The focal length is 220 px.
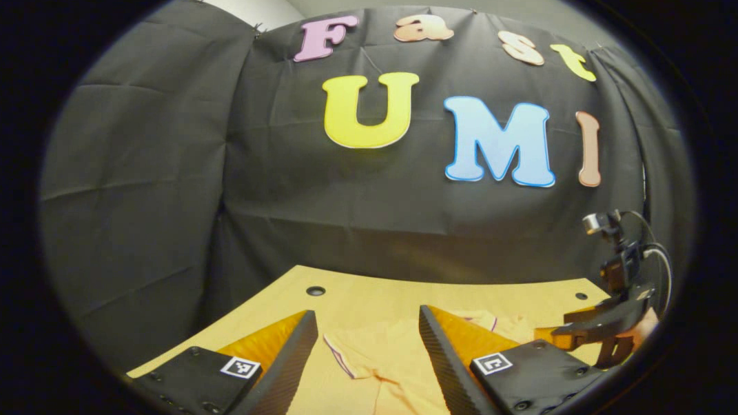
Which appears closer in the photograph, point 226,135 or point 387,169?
point 387,169

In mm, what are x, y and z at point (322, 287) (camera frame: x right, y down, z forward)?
(-141, 277, 625)

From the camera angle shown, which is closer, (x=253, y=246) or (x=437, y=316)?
(x=437, y=316)

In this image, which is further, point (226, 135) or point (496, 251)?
point (226, 135)

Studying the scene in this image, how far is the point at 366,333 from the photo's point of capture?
0.401 m

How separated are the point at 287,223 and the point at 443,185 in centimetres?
59.7

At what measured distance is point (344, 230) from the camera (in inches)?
30.12

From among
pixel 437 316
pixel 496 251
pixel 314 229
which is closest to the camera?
pixel 437 316

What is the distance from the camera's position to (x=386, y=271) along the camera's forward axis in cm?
73.5

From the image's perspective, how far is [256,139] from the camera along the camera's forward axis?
882 mm

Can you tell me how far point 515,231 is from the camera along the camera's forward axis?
1.979ft

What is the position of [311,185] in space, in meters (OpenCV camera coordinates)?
(-0.217, -0.096, 0.804)

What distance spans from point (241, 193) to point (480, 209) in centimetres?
97.3

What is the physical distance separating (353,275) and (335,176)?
1.322ft

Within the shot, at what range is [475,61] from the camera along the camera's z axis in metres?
0.654

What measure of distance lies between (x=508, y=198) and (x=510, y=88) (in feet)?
1.702

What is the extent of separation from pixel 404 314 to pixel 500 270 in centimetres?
38.4

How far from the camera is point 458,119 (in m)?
0.674

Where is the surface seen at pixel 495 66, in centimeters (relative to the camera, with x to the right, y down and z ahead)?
(53.6, -67.9, 63.3)

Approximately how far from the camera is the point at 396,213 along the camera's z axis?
72.8 cm

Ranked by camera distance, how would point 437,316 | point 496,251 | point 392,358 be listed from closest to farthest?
point 437,316
point 392,358
point 496,251

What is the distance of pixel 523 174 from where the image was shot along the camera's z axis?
0.603m

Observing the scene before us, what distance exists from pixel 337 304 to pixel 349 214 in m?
0.353
